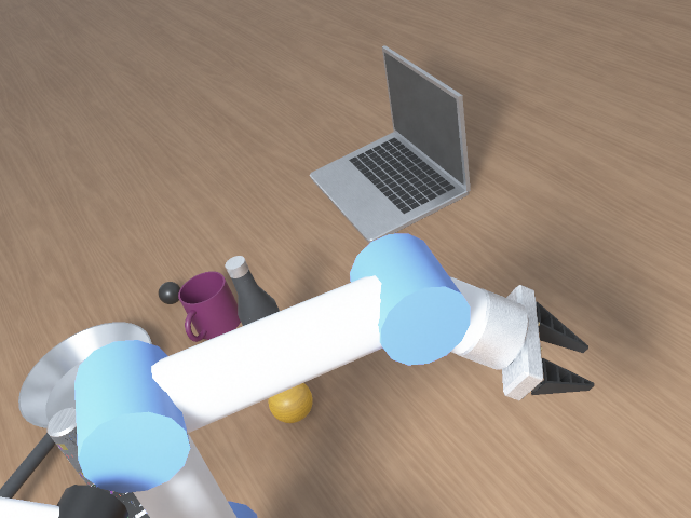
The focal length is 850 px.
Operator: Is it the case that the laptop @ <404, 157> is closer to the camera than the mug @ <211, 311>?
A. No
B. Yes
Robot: A. No
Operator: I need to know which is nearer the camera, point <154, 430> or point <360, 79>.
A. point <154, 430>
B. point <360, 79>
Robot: A. point <154, 430>
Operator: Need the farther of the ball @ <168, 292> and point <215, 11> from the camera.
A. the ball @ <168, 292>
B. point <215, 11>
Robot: B. point <215, 11>
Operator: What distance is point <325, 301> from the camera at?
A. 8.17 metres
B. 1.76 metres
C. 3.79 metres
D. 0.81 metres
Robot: D. 0.81 metres
